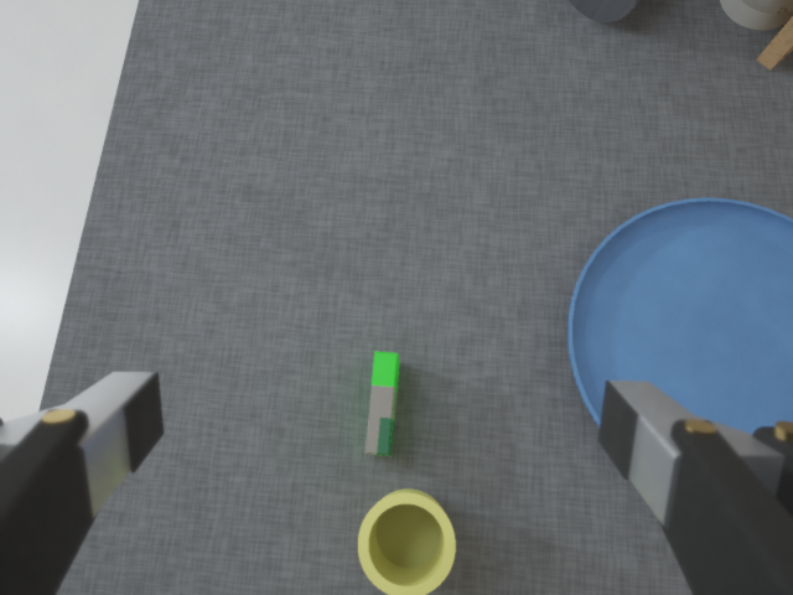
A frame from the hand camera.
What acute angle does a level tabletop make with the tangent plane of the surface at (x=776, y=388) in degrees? 0
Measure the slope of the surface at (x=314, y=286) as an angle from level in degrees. 0
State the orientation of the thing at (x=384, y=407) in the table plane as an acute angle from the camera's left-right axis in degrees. 85
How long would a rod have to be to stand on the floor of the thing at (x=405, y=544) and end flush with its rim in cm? 4.7
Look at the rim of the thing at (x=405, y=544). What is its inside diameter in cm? 3.5
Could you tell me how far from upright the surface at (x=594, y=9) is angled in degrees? 0
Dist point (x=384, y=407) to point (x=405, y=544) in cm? 7.6
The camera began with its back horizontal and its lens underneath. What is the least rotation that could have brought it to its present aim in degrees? 16
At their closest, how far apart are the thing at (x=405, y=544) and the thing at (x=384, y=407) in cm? 1.8
